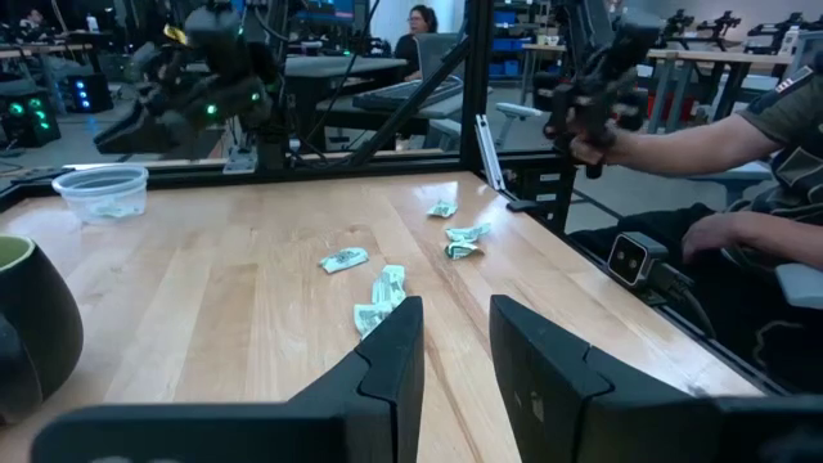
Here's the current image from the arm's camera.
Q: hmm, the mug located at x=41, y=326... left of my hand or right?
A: The mug located at x=41, y=326? left.
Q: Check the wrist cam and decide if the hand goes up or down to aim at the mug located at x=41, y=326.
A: Down, in the camera frame.
